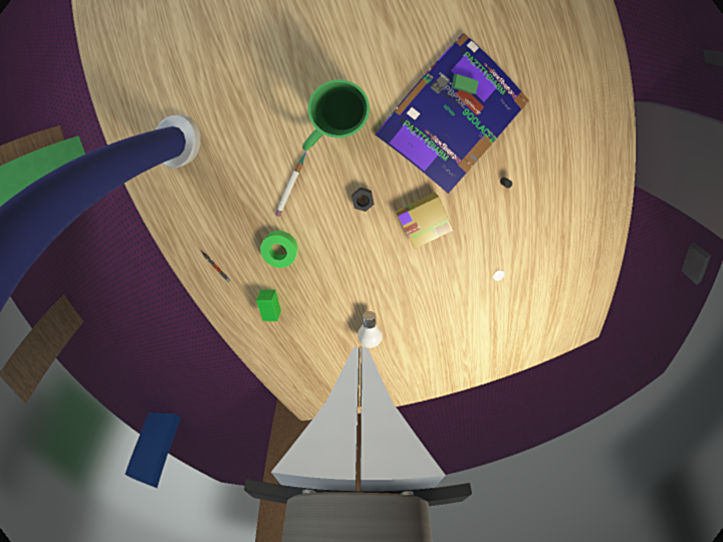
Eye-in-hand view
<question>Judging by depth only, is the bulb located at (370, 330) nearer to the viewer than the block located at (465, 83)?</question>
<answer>No</answer>
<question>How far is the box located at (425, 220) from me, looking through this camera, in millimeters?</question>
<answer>About 424 mm</answer>
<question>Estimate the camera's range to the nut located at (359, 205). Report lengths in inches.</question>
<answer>About 16.7 in</answer>
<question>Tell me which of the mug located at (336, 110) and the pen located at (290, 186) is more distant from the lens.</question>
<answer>The pen</answer>
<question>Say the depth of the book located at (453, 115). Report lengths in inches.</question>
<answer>About 13.7 in</answer>
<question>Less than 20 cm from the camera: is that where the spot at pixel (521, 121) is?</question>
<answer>No</answer>
